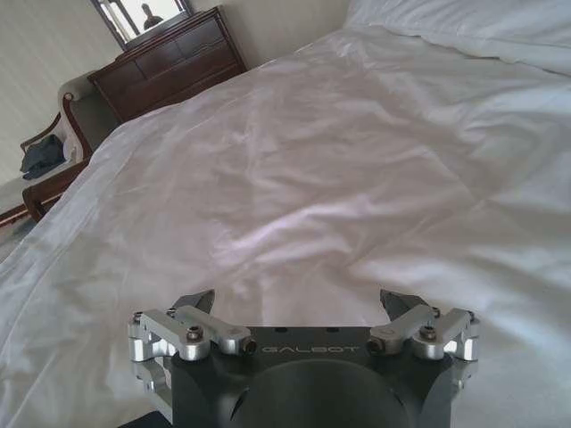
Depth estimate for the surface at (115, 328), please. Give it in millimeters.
approximately 436 mm
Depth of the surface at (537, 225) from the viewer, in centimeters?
approximately 28.5 cm
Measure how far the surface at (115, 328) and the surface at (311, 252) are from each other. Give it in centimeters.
approximately 26.5 cm
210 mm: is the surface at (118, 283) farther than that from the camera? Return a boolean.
true
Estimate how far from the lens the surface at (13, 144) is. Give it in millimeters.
approximately 3376 mm
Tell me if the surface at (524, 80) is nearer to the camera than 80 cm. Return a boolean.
true
